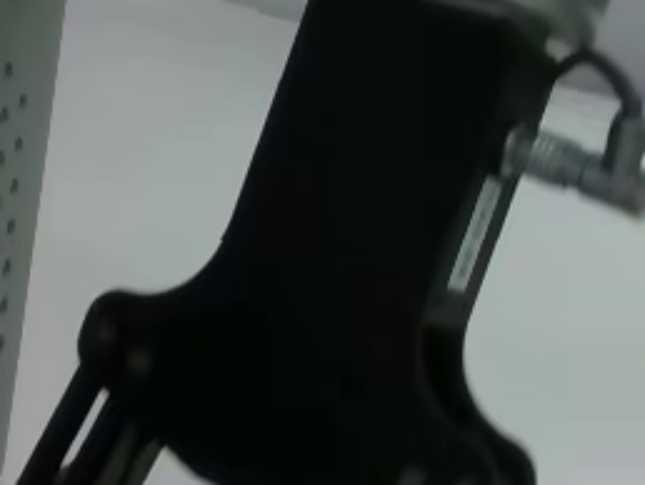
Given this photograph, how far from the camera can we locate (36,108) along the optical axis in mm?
348

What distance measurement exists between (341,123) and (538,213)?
418mm

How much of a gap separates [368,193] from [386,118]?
12mm

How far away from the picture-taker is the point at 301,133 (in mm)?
250

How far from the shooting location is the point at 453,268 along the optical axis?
245 millimetres

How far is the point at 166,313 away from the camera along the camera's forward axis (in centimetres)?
26.0

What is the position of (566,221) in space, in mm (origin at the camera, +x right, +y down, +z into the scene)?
(104, -9, 651)

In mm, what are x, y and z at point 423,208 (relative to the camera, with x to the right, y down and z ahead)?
(16, -5, 244)

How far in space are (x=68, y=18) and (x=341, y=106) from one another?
0.590 m

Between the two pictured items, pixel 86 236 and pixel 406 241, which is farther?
pixel 86 236

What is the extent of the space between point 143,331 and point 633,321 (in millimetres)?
343

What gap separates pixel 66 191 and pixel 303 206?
36.5cm

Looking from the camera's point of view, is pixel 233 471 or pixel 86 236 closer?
pixel 233 471

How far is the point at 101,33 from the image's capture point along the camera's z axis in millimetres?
797

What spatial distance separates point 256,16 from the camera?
2.866 feet

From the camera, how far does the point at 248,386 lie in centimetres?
25.4

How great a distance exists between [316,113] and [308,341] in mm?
37

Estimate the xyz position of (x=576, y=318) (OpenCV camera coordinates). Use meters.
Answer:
(0.094, 0.028, 0.566)

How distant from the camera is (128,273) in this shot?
54.1cm

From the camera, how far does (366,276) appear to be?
0.808 ft
